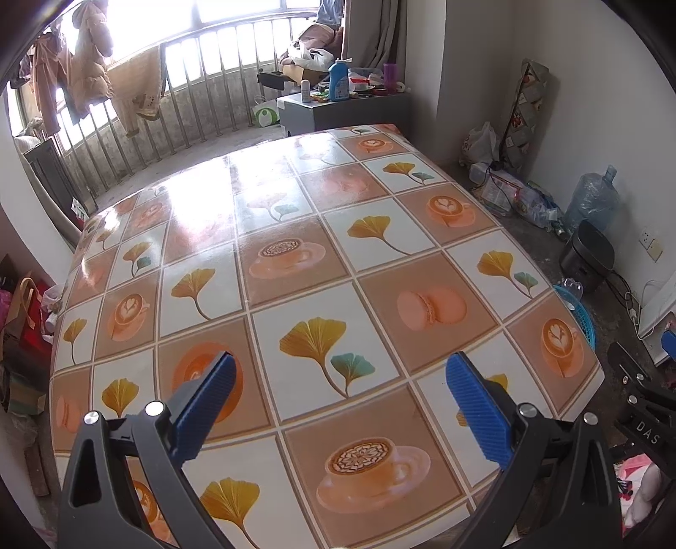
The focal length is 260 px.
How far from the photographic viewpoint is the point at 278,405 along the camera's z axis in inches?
6.43

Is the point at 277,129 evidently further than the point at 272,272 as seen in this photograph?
Yes

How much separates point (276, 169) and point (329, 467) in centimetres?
38.2

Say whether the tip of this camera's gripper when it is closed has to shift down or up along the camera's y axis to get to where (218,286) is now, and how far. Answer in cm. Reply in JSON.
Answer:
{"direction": "up", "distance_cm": 3.3}

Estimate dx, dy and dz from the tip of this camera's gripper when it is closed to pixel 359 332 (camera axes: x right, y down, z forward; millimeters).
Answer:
(16, 2, 65)

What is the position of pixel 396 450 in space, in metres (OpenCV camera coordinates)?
(0.038, 0.108, 0.140)

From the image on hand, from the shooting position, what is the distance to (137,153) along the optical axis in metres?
1.510

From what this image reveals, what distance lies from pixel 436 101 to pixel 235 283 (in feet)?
4.274

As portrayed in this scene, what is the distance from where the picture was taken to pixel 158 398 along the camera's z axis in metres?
0.162

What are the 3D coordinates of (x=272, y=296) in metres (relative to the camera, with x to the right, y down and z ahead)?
(-0.057, 0.011, 0.219)

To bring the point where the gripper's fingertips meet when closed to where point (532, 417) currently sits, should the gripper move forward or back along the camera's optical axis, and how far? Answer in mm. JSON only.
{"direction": "back", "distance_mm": 74}

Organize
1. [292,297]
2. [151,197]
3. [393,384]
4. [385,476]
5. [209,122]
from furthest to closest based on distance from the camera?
[209,122]
[151,197]
[292,297]
[393,384]
[385,476]

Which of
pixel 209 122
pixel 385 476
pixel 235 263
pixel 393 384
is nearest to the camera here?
pixel 385 476

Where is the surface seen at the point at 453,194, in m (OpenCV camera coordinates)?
(0.151, -0.118, 0.302)

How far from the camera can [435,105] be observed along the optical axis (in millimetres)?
994

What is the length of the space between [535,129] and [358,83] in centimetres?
105.1

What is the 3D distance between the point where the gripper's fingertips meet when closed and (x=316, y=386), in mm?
57

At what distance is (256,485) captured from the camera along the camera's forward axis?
12.7 cm

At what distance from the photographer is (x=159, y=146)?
1592 millimetres

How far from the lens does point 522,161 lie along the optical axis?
44.60 inches

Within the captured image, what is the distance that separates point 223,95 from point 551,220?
2.447 meters

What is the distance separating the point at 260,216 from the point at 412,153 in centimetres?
26.8

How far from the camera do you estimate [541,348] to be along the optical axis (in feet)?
0.558

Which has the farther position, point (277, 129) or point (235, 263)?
point (277, 129)

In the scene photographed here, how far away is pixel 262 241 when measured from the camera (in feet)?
0.864

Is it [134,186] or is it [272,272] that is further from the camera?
[134,186]

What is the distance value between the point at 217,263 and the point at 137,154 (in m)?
2.318
